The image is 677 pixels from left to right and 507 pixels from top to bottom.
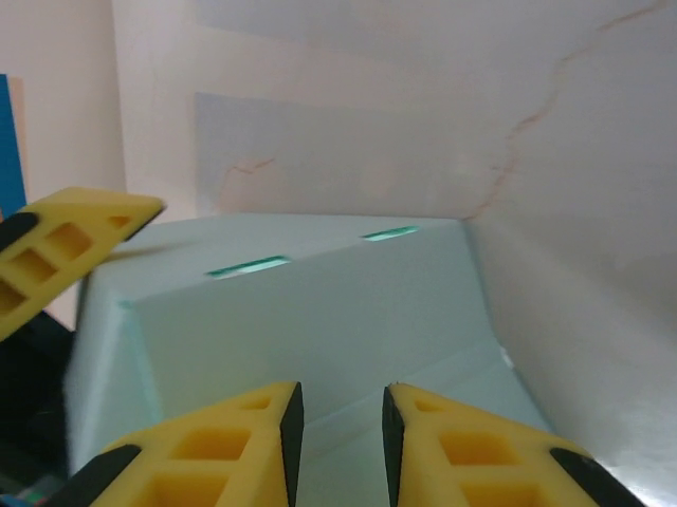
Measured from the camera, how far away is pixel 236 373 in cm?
9.4

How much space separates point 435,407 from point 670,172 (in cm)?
7.3

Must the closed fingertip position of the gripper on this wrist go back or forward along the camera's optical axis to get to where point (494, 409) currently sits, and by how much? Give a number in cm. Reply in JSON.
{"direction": "forward", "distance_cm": 2.6}

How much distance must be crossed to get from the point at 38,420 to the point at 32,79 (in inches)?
24.88

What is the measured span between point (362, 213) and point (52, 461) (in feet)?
0.459

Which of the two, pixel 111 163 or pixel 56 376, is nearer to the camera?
pixel 56 376

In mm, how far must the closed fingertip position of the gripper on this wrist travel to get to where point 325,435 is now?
15

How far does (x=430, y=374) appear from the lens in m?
0.120

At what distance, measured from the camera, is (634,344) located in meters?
0.100

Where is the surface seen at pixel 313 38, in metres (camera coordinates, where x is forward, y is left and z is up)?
(0.193, 0.011, 0.100)

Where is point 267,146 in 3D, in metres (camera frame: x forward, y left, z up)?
(0.243, 0.041, 0.063)

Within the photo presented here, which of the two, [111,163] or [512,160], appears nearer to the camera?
[512,160]

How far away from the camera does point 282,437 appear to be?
0.233 ft

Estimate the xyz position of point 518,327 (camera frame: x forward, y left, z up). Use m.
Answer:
(0.125, -0.055, -0.022)

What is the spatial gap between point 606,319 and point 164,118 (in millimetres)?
420

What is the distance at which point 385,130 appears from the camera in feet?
0.529

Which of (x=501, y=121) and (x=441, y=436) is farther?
(x=501, y=121)

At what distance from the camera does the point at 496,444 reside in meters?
0.067

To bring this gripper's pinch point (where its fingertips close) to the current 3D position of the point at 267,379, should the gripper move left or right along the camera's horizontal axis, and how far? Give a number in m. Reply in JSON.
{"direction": "left", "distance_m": 0.018}

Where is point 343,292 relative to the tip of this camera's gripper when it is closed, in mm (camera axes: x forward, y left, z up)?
(16, 0, 24)

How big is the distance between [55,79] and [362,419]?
0.698 m

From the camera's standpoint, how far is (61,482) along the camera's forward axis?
0.133 metres

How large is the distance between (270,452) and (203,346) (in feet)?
0.119

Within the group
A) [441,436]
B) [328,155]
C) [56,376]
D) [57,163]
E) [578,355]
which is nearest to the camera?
[441,436]

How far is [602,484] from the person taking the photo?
0.054 meters

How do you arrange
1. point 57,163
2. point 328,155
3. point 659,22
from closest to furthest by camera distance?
point 659,22 → point 328,155 → point 57,163

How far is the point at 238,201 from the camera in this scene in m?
0.286
